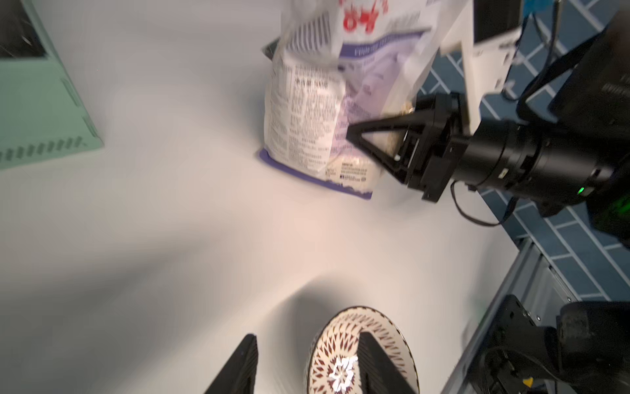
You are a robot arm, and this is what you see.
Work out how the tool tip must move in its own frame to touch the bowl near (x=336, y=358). Right by 3.0 centimetres, down by 15.0 centimetres, forward by 8.1 centimetres
